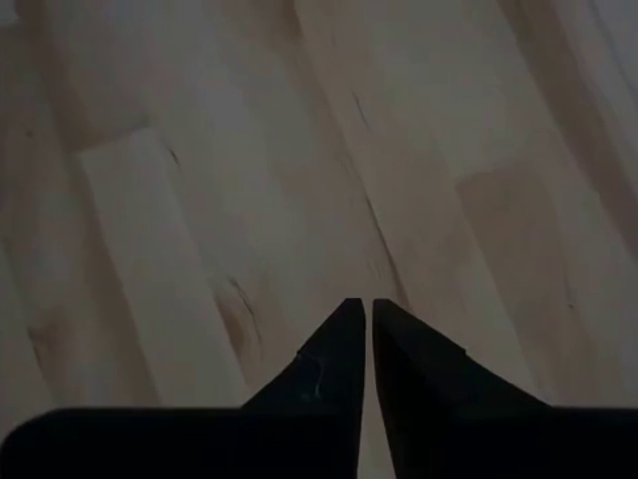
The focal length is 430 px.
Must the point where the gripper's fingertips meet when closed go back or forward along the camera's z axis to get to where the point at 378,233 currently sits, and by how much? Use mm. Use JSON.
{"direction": "forward", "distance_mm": 115}

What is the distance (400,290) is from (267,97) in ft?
0.403

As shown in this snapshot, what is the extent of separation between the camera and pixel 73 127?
8.87 inches

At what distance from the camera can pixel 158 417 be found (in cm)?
3.4

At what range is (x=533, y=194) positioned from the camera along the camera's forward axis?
22.7 cm

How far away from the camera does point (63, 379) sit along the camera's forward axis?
0.700 feet

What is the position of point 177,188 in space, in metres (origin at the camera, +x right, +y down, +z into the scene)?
(-0.073, -0.026, 0.223)

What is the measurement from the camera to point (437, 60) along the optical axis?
23.3 cm

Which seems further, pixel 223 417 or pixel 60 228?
pixel 60 228

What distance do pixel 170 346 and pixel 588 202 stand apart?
23.1cm

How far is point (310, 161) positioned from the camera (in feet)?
0.742

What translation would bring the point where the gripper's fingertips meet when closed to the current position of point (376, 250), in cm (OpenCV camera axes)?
(1.8, -1.4, 11.4)

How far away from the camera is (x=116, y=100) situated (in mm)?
227

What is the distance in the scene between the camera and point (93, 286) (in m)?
0.218

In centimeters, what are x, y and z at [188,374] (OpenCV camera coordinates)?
(-6.5, 6.7, 21.5)

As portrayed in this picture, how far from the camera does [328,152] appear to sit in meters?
0.227

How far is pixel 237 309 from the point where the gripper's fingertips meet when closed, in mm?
123

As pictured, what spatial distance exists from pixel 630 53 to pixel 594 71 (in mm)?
24

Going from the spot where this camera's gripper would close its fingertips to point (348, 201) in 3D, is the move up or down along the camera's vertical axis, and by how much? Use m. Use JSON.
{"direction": "up", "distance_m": 0.039}

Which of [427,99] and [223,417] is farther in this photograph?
[427,99]

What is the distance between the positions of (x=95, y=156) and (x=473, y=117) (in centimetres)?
20.1

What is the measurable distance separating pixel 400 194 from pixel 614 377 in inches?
5.76

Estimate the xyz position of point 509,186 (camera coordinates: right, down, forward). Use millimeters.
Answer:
(102, -28, 227)

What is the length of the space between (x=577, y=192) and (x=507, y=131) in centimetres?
5.0

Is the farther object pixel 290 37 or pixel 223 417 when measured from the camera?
pixel 290 37
